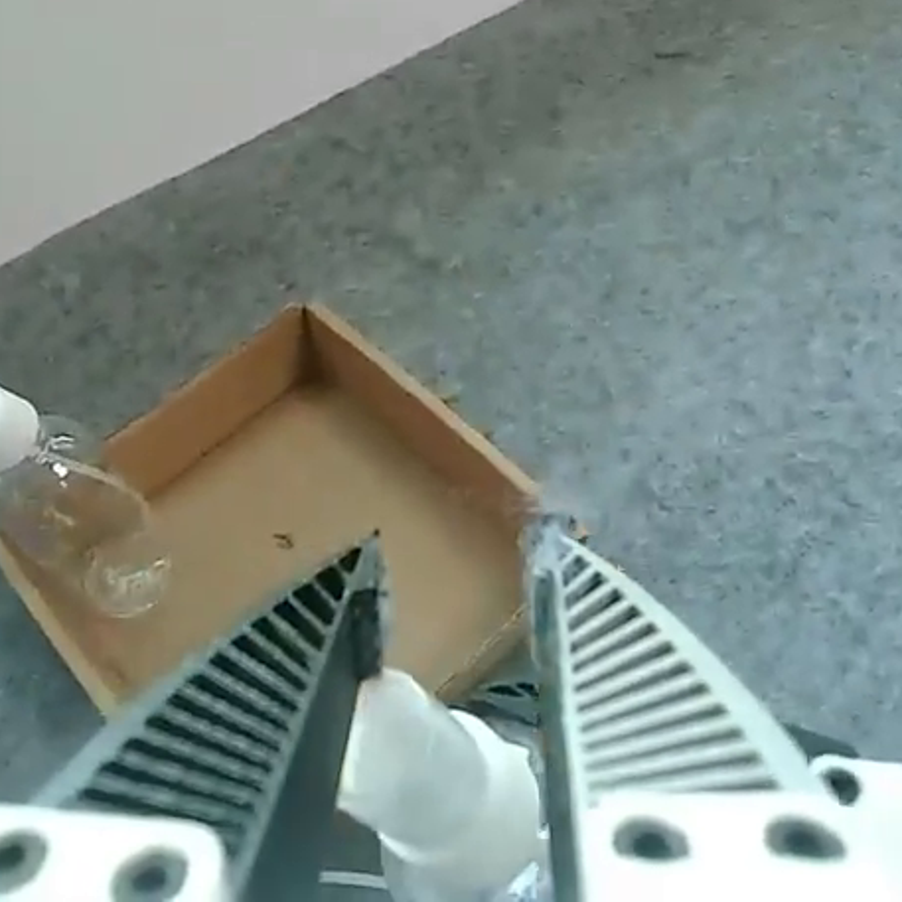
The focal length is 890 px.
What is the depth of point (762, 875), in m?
0.069
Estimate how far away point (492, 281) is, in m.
0.417
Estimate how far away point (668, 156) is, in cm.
45.1
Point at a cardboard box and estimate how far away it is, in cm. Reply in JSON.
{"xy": [304, 447], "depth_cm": 37.5}
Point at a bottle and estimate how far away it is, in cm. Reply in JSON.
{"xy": [68, 512], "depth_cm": 29.5}
